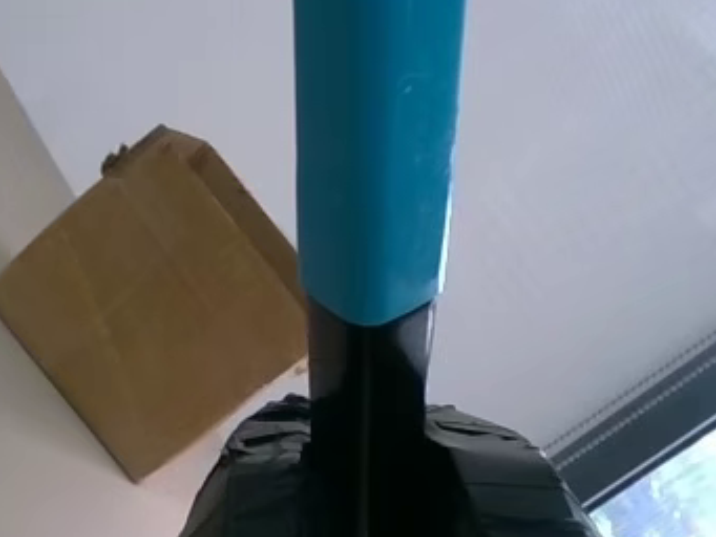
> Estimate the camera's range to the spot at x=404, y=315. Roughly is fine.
3 inches
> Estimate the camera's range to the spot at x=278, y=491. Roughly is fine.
3 inches
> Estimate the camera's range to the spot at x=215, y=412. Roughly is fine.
15 inches
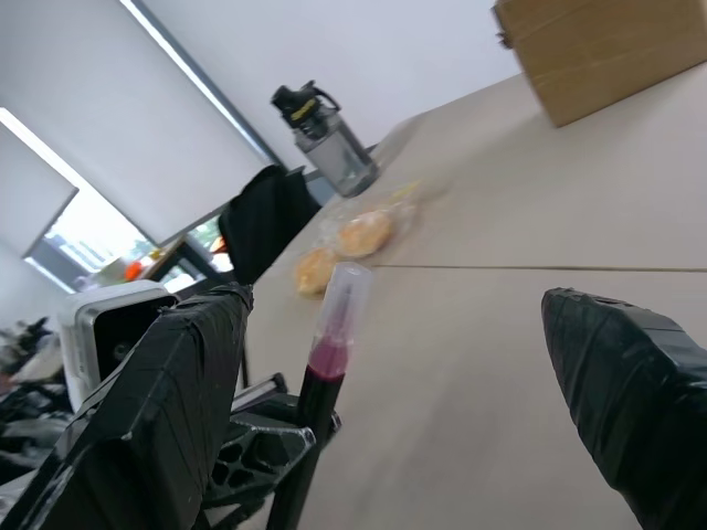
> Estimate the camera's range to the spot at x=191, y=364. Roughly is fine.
3 inches
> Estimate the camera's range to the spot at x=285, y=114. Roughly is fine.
27 inches
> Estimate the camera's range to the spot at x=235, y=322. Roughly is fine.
4 inches
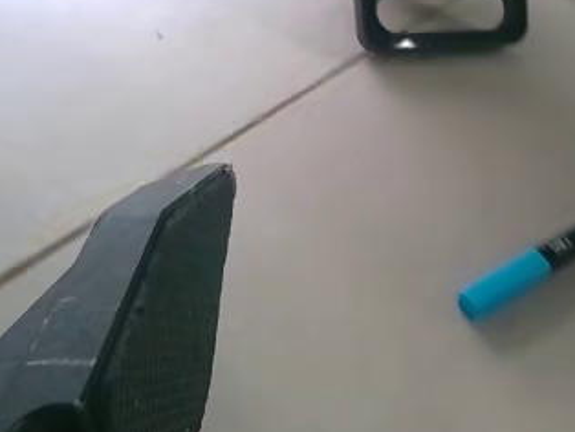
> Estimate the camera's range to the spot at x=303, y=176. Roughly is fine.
10 inches
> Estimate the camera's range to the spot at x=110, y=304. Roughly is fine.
3 inches
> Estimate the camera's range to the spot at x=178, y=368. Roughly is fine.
3 inches
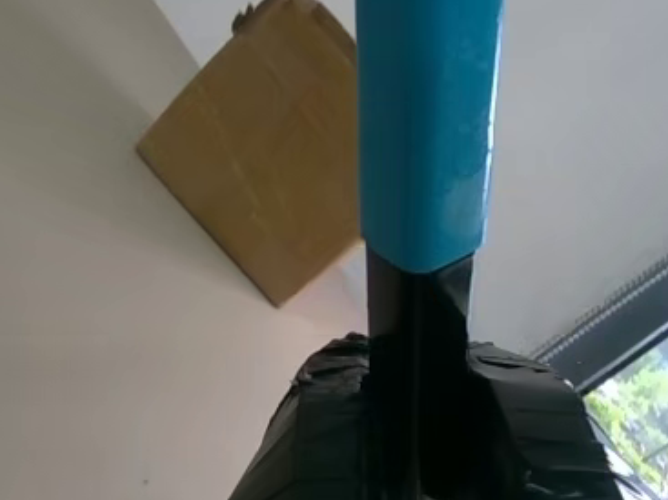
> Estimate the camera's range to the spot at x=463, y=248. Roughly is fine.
3 inches
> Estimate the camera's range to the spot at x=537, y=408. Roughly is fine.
3 inches
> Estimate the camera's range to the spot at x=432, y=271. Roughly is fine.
3 inches
